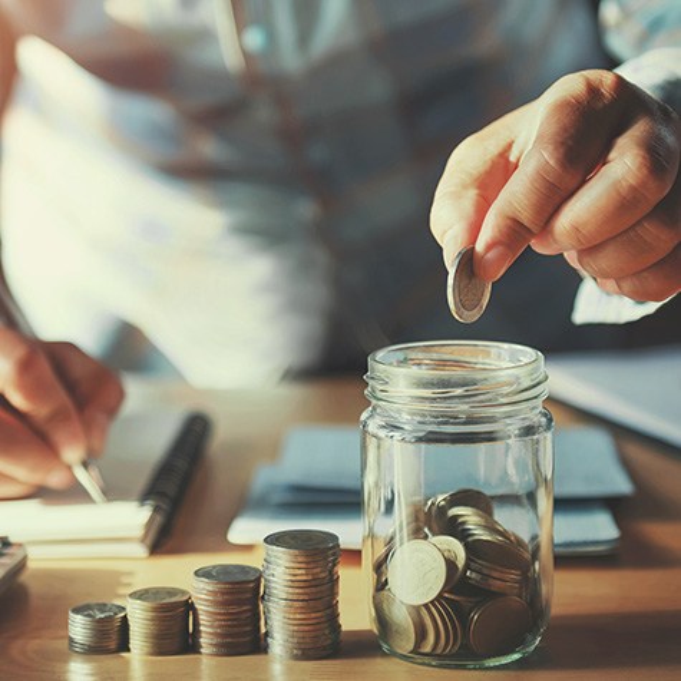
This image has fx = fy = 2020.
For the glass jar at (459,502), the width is sixty millimetres.
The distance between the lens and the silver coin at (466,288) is six hundred eighty-five millimetres.
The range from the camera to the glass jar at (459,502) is six hundred fifty-four millimetres.
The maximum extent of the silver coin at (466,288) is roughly twenty-five millimetres.
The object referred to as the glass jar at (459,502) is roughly one hundred five millimetres long.
